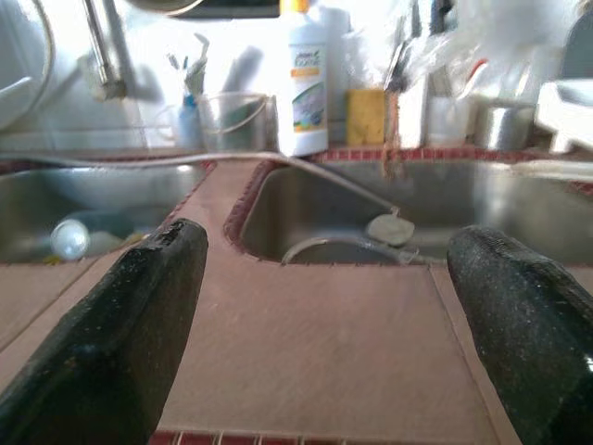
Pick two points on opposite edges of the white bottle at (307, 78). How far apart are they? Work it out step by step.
Physical size ≈ 6.7 cm
Opposite edges: (281, 78), (326, 78)
Apparent size = 326 - 281 = 45 px
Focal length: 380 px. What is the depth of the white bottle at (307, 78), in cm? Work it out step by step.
Depth = focal length * physical size / apparent size = 380 * 6.7 / 45 = 56.6 cm
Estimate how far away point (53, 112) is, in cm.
67.8
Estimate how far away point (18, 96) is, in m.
0.67
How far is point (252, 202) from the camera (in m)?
0.45
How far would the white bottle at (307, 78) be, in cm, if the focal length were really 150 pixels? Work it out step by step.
Depth = focal length * physical size / apparent size = 150 * 6.7 / 45 = 22.3 cm
